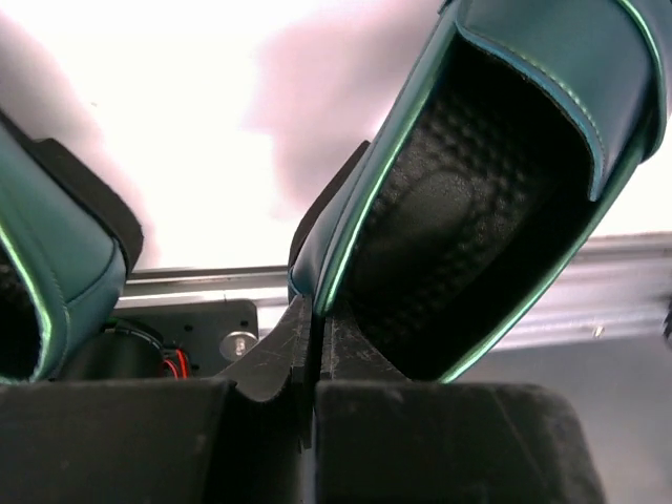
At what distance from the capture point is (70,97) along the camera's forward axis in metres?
0.214

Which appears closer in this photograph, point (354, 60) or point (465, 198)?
point (465, 198)

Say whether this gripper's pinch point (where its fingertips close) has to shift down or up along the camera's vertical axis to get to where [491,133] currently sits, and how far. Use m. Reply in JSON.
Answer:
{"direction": "up", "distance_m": 0.067}

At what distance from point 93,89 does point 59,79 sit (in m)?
0.016

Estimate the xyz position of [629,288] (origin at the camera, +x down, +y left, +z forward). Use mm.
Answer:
(29, -277, 387)

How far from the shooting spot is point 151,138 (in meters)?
0.233

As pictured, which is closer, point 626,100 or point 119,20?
point 626,100

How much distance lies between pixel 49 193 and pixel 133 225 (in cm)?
6.7

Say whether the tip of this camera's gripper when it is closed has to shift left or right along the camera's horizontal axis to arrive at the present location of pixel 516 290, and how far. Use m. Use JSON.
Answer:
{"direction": "right", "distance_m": 0.073}

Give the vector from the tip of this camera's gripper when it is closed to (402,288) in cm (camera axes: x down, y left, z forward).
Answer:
(-0.3, -3.4, 3.0)

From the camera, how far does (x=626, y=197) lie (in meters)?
0.328

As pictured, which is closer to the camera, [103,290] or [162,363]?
[103,290]

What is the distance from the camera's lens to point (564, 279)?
362 mm

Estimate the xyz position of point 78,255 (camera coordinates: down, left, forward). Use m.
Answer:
(-0.001, 0.120, 0.188)

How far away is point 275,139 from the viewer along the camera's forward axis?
24.8 centimetres

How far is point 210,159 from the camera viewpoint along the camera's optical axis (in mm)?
246

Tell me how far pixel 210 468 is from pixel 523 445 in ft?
0.082

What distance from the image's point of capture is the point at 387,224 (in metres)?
0.172

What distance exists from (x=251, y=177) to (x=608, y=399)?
0.491 m

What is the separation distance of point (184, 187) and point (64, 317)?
0.105m

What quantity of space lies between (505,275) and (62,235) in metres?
0.192

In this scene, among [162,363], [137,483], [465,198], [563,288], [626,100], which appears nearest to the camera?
[137,483]

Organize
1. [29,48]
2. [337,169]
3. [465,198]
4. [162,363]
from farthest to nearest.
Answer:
[162,363], [337,169], [29,48], [465,198]

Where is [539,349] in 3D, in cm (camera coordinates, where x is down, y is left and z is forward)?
(9.2, -20.1, 41.1)

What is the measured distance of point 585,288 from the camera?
0.373 m

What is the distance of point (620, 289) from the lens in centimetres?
38.4

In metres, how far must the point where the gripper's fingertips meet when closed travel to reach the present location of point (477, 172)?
0.085
